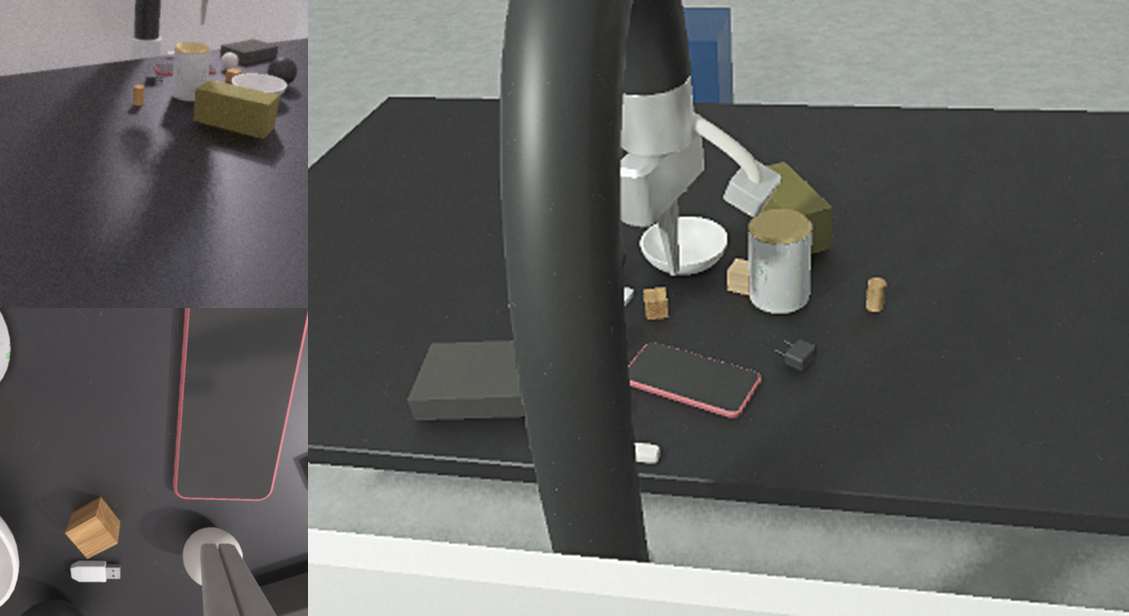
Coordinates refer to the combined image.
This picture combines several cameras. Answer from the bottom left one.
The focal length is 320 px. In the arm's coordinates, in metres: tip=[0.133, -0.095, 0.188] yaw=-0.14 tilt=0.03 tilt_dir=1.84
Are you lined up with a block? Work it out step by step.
Block: pixel (94, 528)
Going straight down, the gripper lands at: (183, 439)
Error right in the image ≈ -0.059 m
Error up in the image ≈ -0.059 m
Image right, in the arm's axes = (cos(yaw), sin(yaw)) = (cos(-0.14), sin(-0.14)) = (0.990, -0.140)
Image up, in the arm's axes = (-sin(yaw), cos(yaw)) = (0.140, 0.990)
Move = error right · image right + error up · image up = -0.059 · (0.990, -0.140) + (-0.059) · (0.140, 0.990) = (-0.067, -0.050) m
New position = tip + move = (0.133, -0.095) + (-0.067, -0.050) = (0.066, -0.145) m
Length of the move = √((-0.067)² + (-0.050)²) = 0.084 m
Lined up (within 0.02 m)? 0.084 ≥ 0.02, so no
